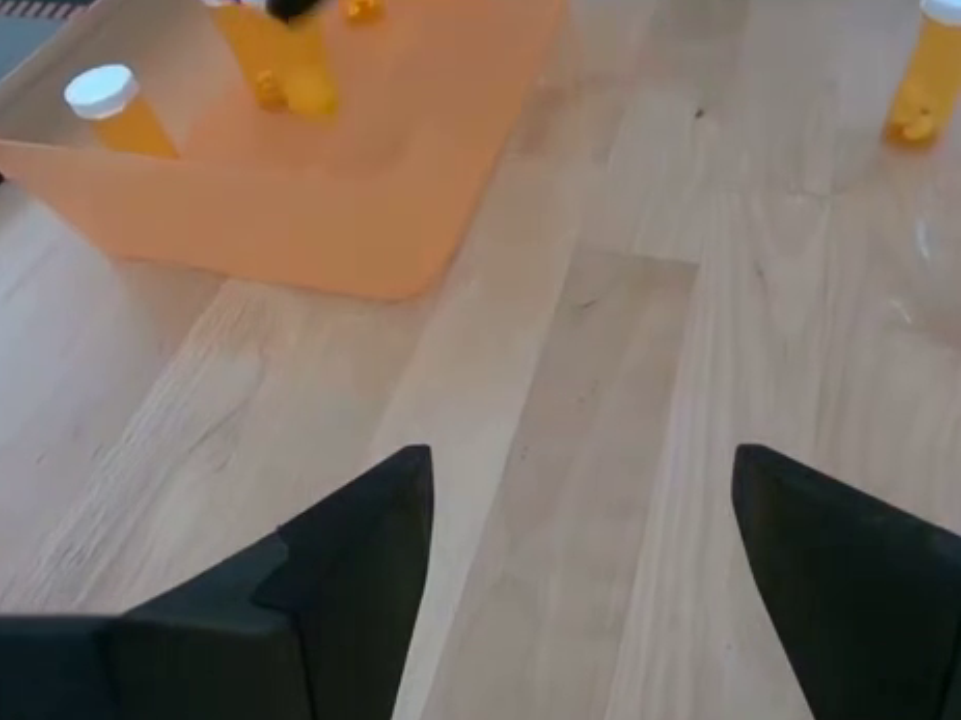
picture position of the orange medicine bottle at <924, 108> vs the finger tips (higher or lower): Higher
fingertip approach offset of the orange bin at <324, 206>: 122 mm
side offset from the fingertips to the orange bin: 75 mm left
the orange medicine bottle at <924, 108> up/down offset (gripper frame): 59 mm up
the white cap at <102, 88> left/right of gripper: Left
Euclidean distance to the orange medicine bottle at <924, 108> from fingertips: 249 mm
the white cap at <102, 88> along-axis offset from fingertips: 180 mm
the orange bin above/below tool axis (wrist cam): 29 mm up
